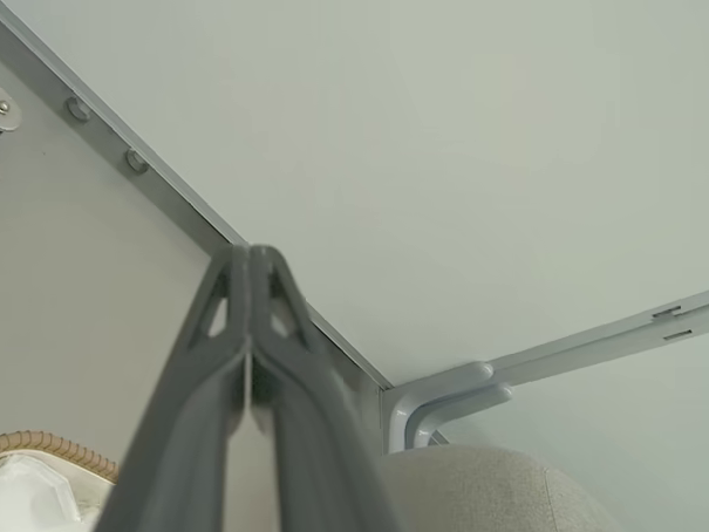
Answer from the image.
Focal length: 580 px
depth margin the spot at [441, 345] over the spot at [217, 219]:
16.3 cm
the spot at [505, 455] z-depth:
67.3 cm
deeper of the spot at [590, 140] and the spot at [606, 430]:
the spot at [606, 430]
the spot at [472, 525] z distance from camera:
60.6 cm
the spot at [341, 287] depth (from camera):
83.1 cm
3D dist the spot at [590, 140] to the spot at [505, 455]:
34.9 cm
